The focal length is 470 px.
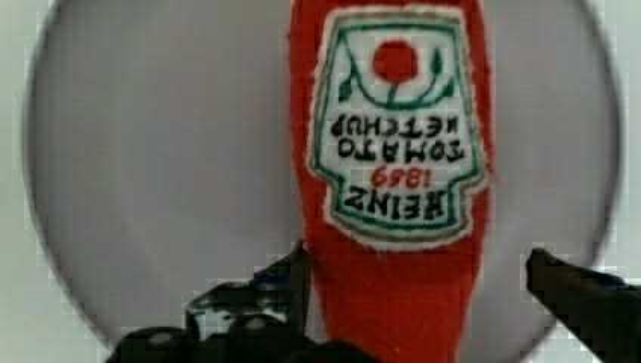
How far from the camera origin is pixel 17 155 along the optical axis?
179mm

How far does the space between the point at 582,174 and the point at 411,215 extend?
0.274 feet

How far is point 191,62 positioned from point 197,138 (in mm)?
29

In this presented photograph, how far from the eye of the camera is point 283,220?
186 mm

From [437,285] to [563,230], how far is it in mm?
68

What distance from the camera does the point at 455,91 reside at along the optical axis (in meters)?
0.144

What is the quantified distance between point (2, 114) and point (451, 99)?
6.49 inches

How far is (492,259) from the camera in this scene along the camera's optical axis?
7.41 inches

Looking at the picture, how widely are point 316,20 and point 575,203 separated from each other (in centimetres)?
12.5

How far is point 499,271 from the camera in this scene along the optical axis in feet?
0.618

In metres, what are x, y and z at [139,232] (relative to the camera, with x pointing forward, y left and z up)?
(0.184, 0.074, -0.022)

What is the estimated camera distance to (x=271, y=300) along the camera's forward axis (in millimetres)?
115

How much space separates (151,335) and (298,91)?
0.271ft

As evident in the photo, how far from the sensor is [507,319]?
0.189 m

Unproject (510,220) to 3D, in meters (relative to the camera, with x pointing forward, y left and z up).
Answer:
(0.186, -0.073, -0.017)

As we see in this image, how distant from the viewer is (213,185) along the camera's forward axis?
184mm

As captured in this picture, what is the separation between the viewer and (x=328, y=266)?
154 mm

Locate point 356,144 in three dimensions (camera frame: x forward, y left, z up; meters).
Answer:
(0.146, -0.009, 0.010)
